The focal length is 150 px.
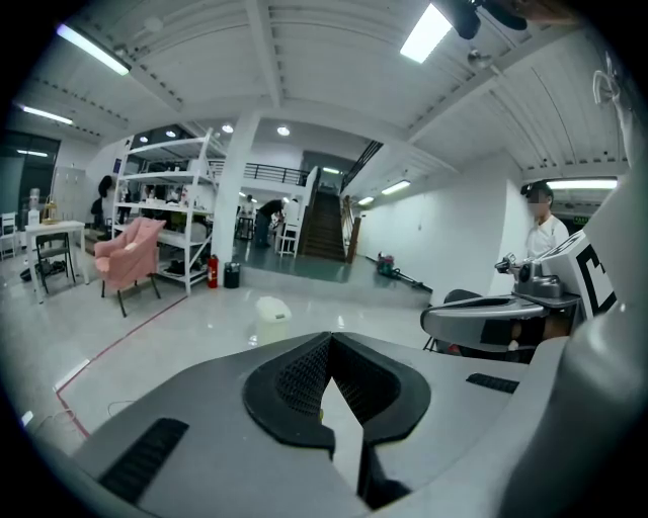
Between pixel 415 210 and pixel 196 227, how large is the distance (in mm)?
4244

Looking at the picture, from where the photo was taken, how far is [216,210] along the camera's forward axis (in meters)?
1.729

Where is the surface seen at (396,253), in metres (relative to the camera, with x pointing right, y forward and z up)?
(1.885, 3.998, 0.145)

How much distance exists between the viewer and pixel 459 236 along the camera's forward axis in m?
2.112

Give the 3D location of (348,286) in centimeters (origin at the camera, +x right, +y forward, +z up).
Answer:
(32.0, 228.8, -42.8)

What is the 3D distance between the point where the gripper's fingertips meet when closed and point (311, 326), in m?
1.579

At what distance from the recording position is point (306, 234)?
3973 millimetres

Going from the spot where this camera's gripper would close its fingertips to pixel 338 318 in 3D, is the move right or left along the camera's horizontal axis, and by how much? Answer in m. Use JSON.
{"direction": "right", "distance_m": 0.126}

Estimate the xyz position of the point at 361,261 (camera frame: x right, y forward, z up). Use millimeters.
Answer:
(1061, 4672, -88)

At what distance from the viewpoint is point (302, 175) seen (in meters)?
7.078

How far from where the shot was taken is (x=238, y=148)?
1611mm

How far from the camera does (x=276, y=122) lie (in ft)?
16.430

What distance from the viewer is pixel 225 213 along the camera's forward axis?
1772mm

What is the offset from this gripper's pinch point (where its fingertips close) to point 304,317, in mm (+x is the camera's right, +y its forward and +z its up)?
(-274, 1557, -614)

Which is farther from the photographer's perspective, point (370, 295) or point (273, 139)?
point (273, 139)

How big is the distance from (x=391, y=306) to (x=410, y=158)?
9.339 feet

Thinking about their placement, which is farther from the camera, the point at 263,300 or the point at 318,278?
the point at 318,278

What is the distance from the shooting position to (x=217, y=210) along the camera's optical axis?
5.678ft

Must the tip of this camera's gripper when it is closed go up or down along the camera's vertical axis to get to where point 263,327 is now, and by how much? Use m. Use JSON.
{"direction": "down", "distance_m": 0.424}

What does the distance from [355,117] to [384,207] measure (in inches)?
144.45

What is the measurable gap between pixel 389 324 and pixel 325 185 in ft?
24.728

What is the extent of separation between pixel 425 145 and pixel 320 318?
9.752ft

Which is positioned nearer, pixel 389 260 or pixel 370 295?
pixel 370 295

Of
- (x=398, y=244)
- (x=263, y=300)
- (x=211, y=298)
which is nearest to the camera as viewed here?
(x=263, y=300)

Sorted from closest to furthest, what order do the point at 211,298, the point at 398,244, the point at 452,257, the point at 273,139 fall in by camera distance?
1. the point at 211,298
2. the point at 452,257
3. the point at 398,244
4. the point at 273,139

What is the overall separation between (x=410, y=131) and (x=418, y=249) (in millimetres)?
2351

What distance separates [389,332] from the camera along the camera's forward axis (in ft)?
5.370
